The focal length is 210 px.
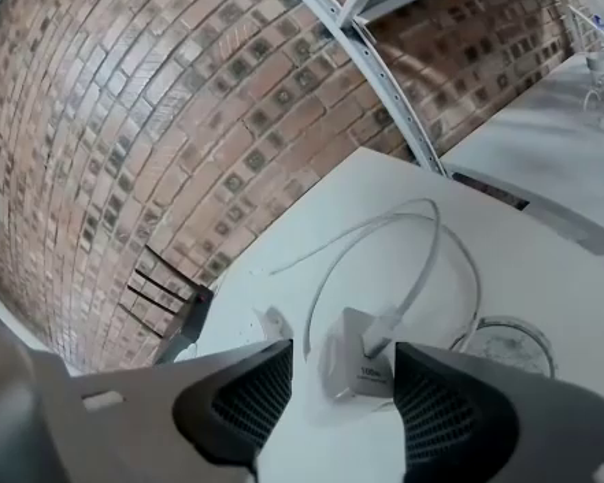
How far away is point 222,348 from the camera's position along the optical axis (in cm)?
31.7

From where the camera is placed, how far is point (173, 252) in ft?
2.022

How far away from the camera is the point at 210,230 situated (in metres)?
0.583

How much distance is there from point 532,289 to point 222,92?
0.589m

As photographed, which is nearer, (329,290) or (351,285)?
(351,285)

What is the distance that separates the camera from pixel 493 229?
0.346 feet

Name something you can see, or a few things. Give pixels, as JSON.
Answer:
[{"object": "white charger", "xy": [362, 359]}, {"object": "round clear disc", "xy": [503, 345]}]

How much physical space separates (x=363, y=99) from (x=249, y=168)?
320mm

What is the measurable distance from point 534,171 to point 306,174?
1.590 ft

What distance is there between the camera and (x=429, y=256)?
136 millimetres

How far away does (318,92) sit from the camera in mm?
411

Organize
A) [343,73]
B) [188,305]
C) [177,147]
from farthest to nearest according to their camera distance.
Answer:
[188,305] → [177,147] → [343,73]

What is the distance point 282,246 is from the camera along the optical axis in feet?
1.313

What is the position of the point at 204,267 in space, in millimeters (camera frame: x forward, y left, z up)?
(645, 308, -80)

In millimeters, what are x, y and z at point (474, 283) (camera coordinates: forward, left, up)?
(98, -105, -27)

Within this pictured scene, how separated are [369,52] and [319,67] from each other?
11.6 centimetres

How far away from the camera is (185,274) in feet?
2.156

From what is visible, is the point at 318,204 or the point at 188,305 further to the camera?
the point at 188,305
